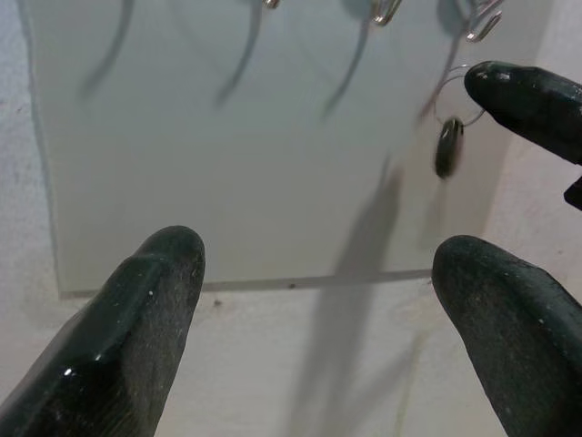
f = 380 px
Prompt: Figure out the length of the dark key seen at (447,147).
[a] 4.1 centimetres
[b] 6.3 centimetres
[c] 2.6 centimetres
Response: [a] 4.1 centimetres

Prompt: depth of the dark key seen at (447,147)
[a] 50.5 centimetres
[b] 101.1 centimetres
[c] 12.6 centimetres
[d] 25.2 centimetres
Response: [d] 25.2 centimetres

